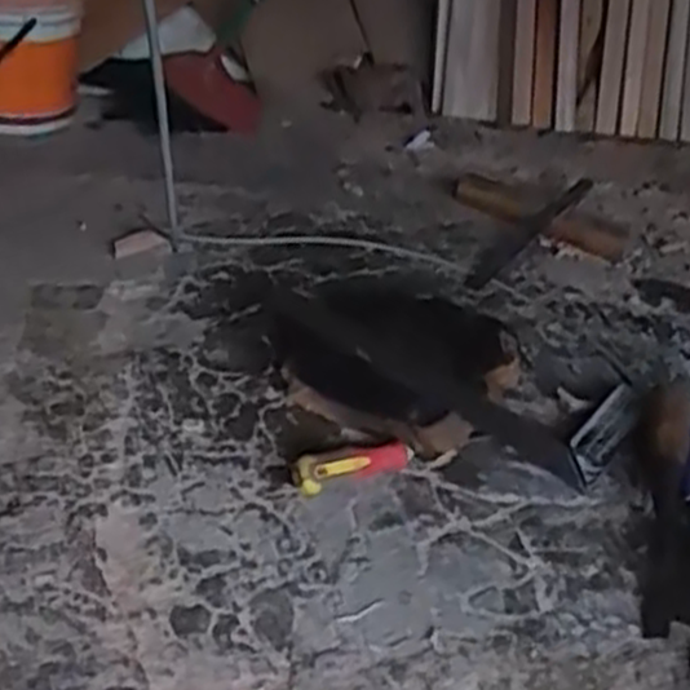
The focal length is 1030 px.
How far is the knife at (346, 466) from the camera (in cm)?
86.8
